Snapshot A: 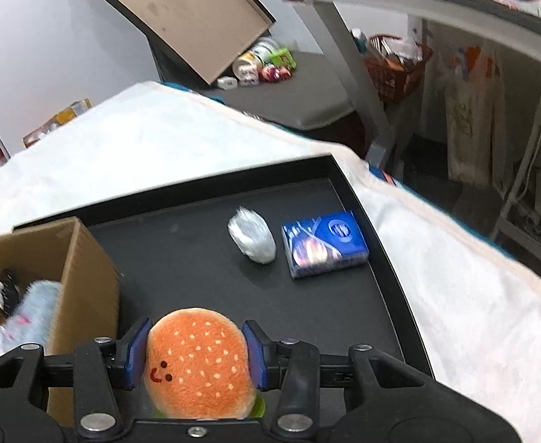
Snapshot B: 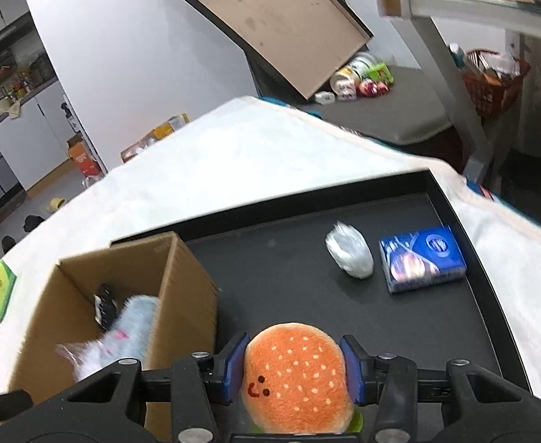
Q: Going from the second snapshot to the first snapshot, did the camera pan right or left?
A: Right.
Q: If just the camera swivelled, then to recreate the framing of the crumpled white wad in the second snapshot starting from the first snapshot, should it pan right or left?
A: Left.
